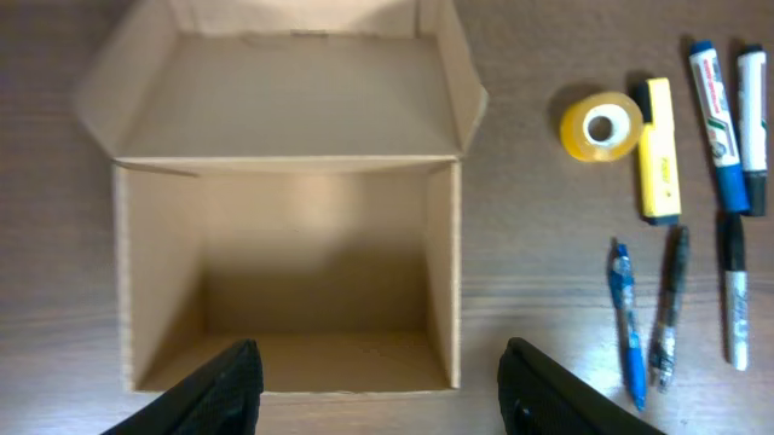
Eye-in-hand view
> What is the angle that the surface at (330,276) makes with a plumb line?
About 89°.
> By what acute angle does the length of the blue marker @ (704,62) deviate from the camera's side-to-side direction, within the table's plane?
About 73°.
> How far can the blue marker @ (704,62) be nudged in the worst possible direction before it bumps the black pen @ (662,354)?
About 1.3 inches.
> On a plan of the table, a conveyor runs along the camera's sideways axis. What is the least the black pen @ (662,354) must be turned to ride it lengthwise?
About 85°.
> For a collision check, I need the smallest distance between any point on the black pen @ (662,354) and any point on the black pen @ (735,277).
About 1.2 inches.
